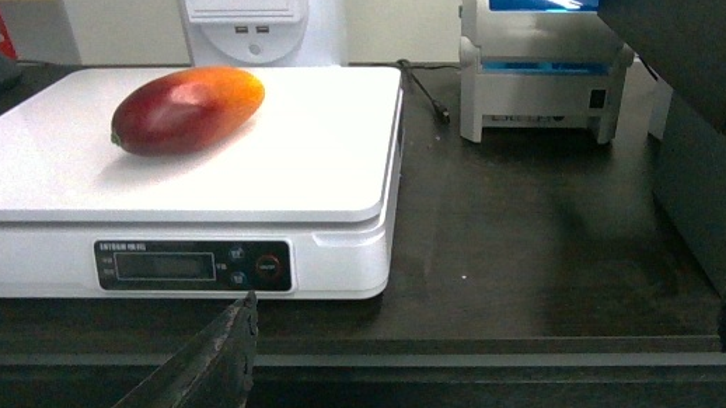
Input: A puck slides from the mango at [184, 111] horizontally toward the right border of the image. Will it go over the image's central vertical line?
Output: yes
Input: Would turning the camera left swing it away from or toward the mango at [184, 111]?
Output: toward
